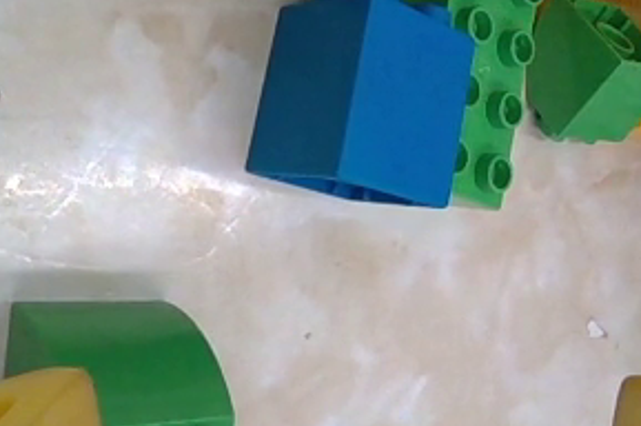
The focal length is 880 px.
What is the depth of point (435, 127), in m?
0.18
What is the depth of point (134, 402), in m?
0.14
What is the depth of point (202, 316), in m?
0.18
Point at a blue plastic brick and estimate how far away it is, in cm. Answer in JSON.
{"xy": [364, 92], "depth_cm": 17.2}
